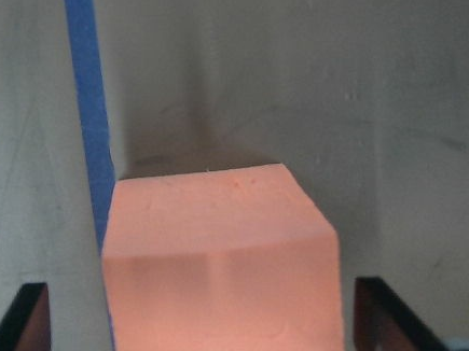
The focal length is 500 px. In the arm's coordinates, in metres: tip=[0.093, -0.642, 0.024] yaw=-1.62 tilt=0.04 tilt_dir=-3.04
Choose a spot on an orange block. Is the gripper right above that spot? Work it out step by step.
Orange block: at (221, 277)
Spot straight below the gripper: (198, 291)
Gap right in the image ~ 0.004 m
Gap up in the image ~ 0.020 m
Image right, in the arm's axes = (cos(yaw), sin(yaw)) = (cos(-1.62), sin(-1.62)) = (-0.049, -0.999)
Image up, in the arm's axes = (-sin(yaw), cos(yaw)) = (0.999, -0.049)
Move = gap right * image right + gap up * image up = 0.004 * (-0.049, -0.999) + 0.020 * (0.999, -0.049) = (0.020, -0.005) m
Goal = tip + move = (0.093, -0.642) + (0.020, -0.005) = (0.113, -0.647) m
Length of the move = sqrt(0.020**2 + (-0.005)**2) = 0.021 m
Lined up (within 0.02 m)? 0.021 >= 0.02, so no
